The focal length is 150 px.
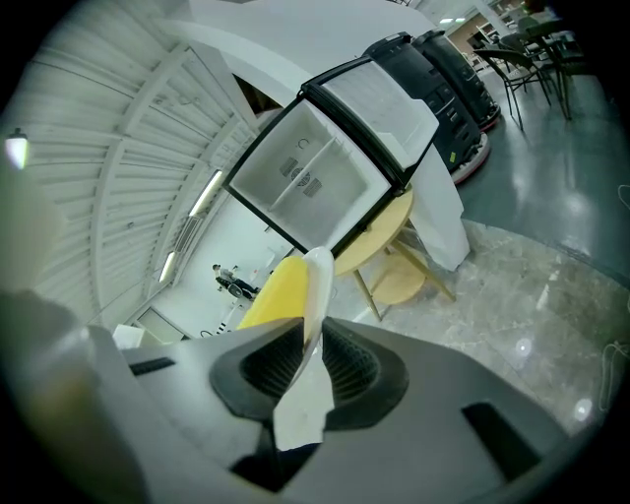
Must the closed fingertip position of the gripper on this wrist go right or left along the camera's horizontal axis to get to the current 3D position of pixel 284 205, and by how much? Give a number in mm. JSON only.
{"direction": "left", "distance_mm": 129}

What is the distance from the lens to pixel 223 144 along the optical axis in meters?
2.36

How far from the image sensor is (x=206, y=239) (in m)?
3.52

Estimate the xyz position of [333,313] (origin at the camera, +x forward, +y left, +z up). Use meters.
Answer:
(1.382, -0.184, -0.636)

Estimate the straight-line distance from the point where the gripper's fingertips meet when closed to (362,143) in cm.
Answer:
51.3

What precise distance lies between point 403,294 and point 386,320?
0.36 metres

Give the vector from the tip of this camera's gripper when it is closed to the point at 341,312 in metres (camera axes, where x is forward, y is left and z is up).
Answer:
(1.211, -0.257, -0.546)

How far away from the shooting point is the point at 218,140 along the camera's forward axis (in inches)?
84.44

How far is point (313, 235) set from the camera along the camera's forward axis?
2.386 feet

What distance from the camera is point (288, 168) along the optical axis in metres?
0.61

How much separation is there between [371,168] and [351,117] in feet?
0.60

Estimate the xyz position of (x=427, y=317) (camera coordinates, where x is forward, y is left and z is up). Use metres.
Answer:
(0.705, -0.667, -0.405)

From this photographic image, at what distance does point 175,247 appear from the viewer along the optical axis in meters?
3.45

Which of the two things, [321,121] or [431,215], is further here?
[431,215]

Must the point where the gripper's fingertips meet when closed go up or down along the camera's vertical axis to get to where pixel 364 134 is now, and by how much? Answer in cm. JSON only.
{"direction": "up", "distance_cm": 39.7}

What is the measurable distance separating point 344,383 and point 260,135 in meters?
0.57

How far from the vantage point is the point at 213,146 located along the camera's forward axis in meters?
2.17

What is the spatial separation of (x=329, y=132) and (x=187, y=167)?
3.27m

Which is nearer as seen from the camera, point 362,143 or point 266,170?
point 362,143

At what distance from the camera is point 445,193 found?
55.7 centimetres

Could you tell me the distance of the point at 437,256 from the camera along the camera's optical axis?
0.79m

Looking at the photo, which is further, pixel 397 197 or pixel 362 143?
pixel 397 197

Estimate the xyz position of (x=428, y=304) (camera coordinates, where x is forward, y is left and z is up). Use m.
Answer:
(0.749, -0.701, -0.344)

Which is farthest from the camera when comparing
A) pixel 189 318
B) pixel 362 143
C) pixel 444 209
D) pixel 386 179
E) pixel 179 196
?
pixel 189 318

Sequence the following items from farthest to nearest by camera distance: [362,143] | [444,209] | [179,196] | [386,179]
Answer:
[179,196] → [444,209] → [386,179] → [362,143]

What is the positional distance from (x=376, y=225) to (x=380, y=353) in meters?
0.48

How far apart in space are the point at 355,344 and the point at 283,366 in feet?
0.16
